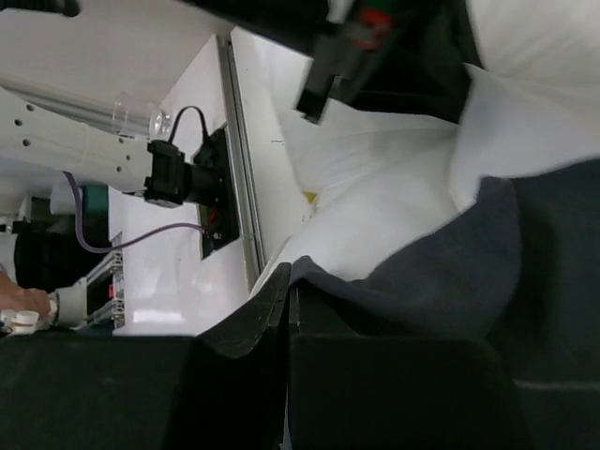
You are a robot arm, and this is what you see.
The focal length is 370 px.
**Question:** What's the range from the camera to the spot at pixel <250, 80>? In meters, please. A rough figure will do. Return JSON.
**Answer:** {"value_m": 0.59}

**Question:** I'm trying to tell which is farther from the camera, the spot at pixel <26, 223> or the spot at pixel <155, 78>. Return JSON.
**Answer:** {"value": "spot at pixel <26, 223>"}

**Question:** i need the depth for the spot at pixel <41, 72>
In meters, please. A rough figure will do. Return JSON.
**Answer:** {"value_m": 0.69}

